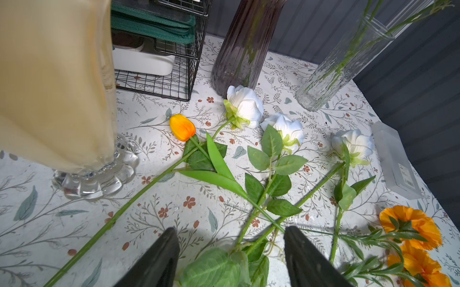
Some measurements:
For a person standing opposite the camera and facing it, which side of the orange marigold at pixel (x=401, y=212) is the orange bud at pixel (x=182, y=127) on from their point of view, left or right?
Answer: right
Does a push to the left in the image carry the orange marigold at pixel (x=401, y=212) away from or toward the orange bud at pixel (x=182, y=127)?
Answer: toward
